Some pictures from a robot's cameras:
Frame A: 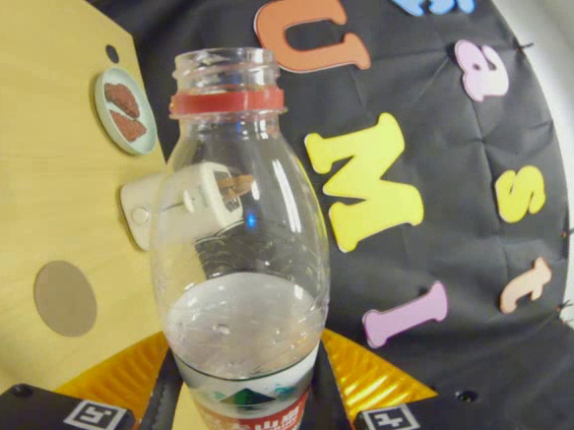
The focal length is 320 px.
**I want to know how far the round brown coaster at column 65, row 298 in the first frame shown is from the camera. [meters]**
0.28 m

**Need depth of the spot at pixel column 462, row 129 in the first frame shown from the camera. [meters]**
0.89 m

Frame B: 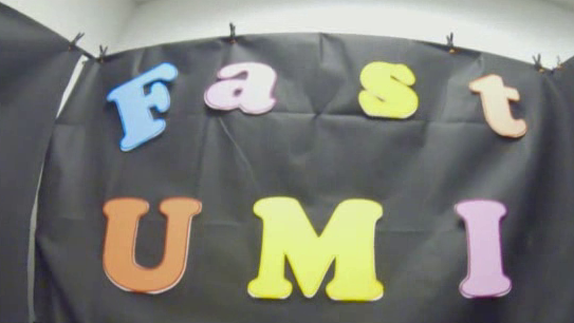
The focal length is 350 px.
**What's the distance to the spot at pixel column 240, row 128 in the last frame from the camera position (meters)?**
1.09 m

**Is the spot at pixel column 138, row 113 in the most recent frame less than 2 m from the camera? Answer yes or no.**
yes

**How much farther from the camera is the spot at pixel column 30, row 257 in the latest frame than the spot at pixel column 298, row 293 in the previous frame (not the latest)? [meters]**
0.81 m

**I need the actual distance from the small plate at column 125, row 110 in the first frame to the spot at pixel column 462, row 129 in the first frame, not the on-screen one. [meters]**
0.95 m

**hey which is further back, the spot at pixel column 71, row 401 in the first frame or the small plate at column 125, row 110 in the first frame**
the small plate at column 125, row 110 in the first frame

